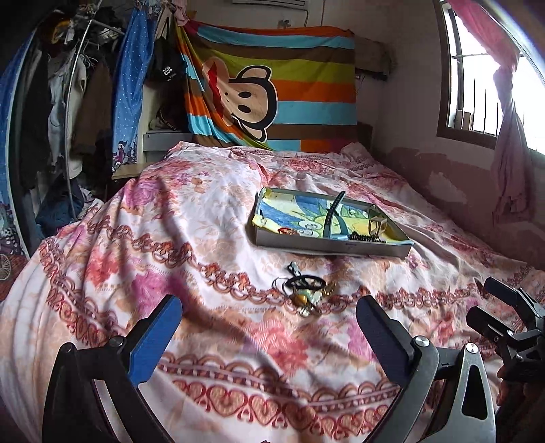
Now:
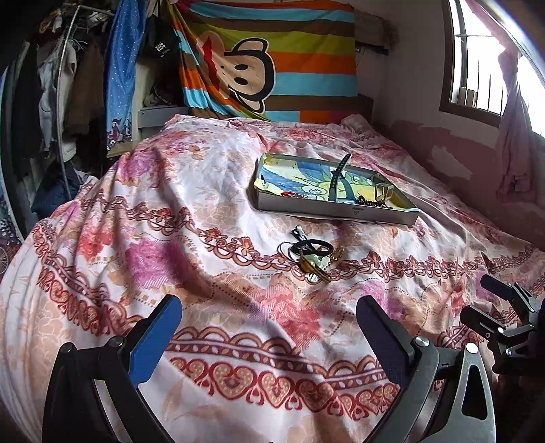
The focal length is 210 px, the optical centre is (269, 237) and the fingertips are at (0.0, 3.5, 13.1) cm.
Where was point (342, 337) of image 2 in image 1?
[326, 367]
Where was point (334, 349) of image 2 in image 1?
[318, 378]
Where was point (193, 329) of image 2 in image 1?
[194, 356]
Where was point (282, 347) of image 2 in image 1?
[271, 374]
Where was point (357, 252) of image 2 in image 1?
[348, 287]
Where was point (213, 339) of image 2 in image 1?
[210, 366]
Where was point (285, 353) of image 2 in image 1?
[273, 380]
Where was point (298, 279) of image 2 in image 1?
[290, 313]
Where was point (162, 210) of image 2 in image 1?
[166, 243]
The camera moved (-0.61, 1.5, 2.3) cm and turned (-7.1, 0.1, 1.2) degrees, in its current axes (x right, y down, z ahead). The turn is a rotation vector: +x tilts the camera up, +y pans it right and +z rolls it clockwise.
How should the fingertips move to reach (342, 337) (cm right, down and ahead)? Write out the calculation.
Same point in image 1: (326, 367)
Lens distortion: too large to triangulate
Depth ≈ 16.3 cm
Right of the camera ≈ 6.4 cm
Down from the camera ≈ 8.8 cm
Offset = (right, down, depth) - fingertips = (6.4, 8.8, 16.3) - (0.0, 3.5, 13.1) = (6.4, 5.3, 3.2) cm
Between the fingers? no
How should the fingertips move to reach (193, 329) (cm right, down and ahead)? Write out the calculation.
Same point in image 1: (194, 356)
Lens distortion: too large to triangulate
Depth ≈ 14.6 cm
Right of the camera ≈ -5.9 cm
Down from the camera ≈ 7.2 cm
Offset = (right, down, depth) - fingertips = (-5.9, 7.2, 14.6) - (0.0, 3.5, 13.1) = (-5.9, 3.7, 1.5) cm
Between the fingers? no
